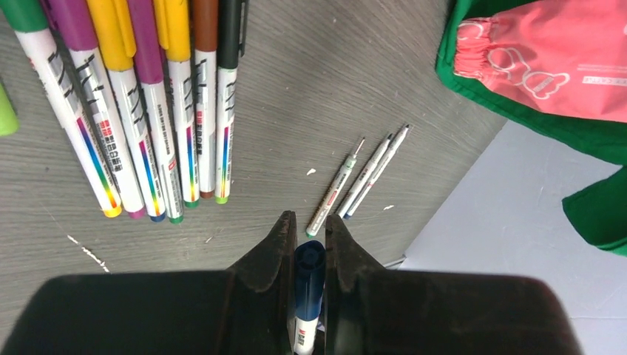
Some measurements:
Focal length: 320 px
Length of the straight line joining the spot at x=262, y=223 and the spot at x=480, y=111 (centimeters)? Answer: Somewhere around 40.5 centimeters.
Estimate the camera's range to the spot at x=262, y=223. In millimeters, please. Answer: 293 millimeters, roughly.
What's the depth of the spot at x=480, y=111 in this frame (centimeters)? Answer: The spot at x=480, y=111 sits about 50.3 centimeters away.
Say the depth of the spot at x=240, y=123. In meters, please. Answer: Its depth is about 0.207 meters.
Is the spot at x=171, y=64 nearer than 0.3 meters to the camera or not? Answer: yes
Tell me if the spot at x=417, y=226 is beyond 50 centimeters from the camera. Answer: yes
